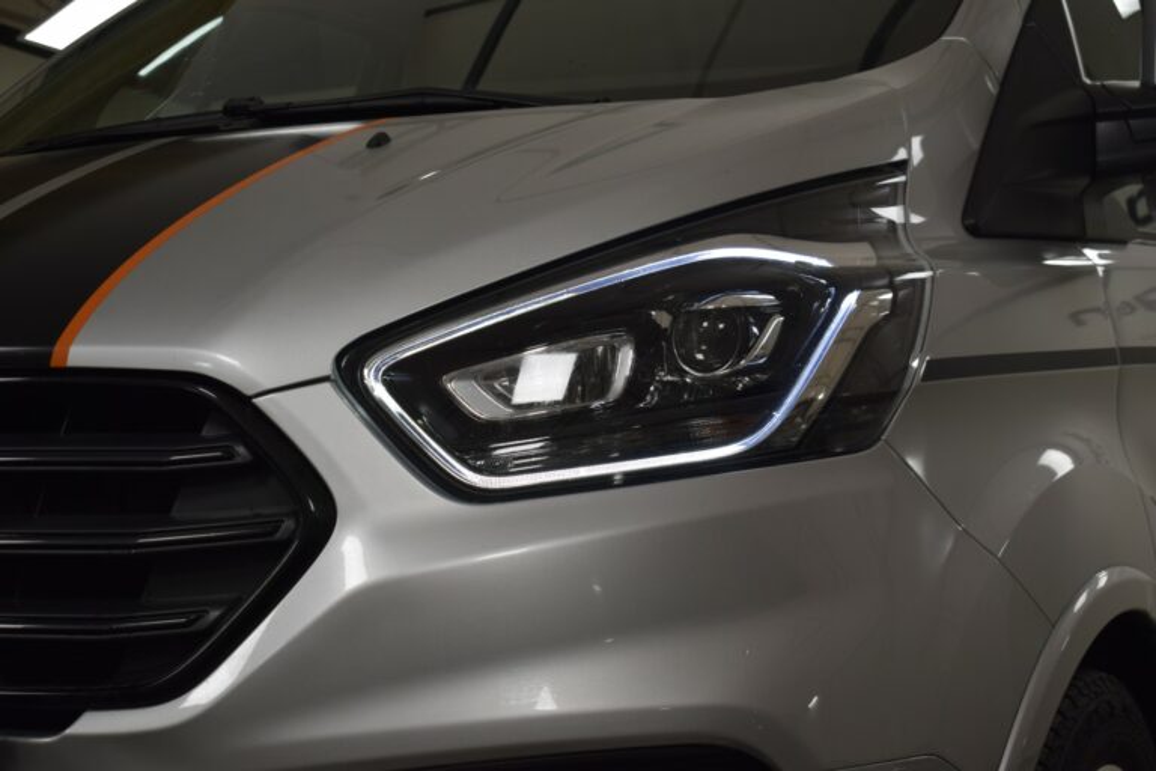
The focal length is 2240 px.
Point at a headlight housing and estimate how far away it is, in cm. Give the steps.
Location: (664, 350)
Edge pixels: (375, 422), (926, 286)
Span in pixels = √((926 − 375)² + (422 − 286)²) = 568 px
Real span ≈ 54.1 cm
Distance from the camera = focal length × real span ÷ span in pixels = 2240 × 54.1 ÷ 568 = 213.4 cm
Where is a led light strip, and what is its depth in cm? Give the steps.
Location: (800, 392)
Edge pixels: (389, 410), (890, 310)
Span in pixels = √((890 − 389)² + (410 − 310)²) = 511 px
Real span ≈ 48.9 cm
Distance from the camera = focal length × real span ÷ span in pixels = 2240 × 48.9 ÷ 511 = 214.4 cm
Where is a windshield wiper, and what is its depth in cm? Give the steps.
Location: (298, 115)
Edge pixels: (9, 151), (583, 101)
Span in pixels = √((583 − 9)² + (151 − 101)²) = 576 px
Real span ≈ 72.1 cm
Distance from the camera = focal length × real span ÷ span in pixels = 2240 × 72.1 ÷ 576 = 280.4 cm
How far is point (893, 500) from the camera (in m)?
2.140
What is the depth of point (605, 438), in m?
2.093
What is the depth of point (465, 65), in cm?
296.4
